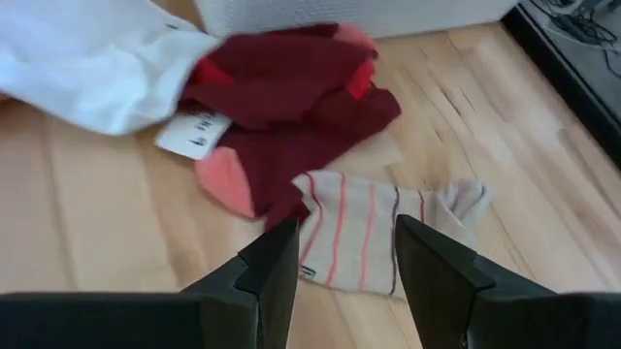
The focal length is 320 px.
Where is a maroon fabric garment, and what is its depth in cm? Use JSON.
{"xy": [275, 77], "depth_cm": 20.6}
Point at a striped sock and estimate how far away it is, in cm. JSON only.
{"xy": [354, 205], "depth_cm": 20.0}
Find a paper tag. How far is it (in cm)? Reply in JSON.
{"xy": [188, 137], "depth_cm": 19.3}
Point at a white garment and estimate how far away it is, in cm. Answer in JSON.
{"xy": [100, 56], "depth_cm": 19.0}
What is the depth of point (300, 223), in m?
0.19
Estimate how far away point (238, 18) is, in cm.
20.5
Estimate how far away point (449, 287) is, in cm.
6.9
